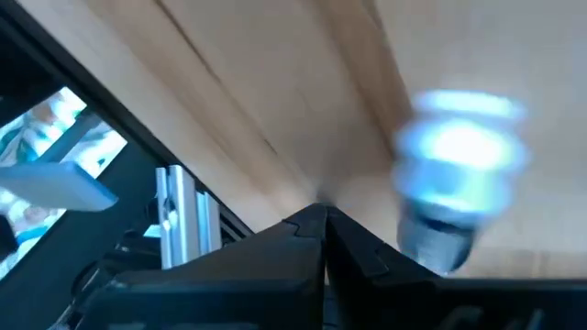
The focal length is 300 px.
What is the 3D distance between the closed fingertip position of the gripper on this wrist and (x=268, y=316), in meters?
0.07

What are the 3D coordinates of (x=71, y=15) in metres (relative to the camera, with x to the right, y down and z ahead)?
(-0.067, -0.044, 0.087)

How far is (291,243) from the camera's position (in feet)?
0.24

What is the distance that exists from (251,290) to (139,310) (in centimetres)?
1.4

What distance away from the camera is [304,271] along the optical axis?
0.193 feet

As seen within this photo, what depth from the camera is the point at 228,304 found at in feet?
0.12

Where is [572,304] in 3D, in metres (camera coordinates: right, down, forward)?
(0.034, 0.017, 0.036)

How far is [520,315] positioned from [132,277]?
0.05 metres

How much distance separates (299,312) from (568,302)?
1.29 inches

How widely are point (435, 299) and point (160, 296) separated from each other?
3.4cm

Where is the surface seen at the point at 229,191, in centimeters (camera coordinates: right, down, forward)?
(-3.1, 1.1, 13.6)

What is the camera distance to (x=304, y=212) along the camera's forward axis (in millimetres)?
98

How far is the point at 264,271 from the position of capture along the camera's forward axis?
5.8cm

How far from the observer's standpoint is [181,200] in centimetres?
13.1

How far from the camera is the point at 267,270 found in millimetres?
59

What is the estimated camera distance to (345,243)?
0.07 m

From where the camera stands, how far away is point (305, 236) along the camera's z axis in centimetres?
7.8

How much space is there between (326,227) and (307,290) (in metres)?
0.05
